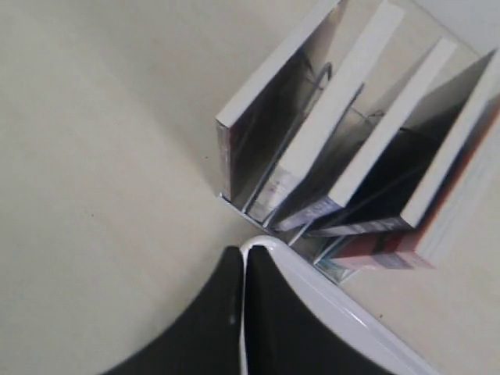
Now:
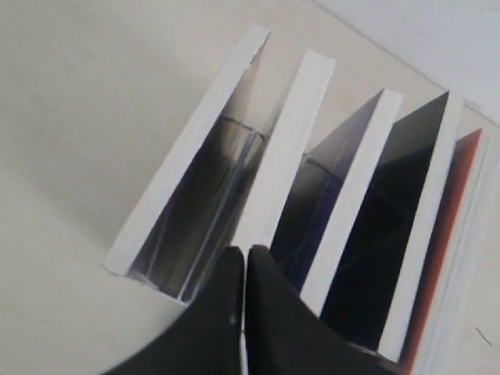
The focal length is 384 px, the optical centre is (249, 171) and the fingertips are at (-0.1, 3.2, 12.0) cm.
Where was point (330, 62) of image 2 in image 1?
[400, 11]
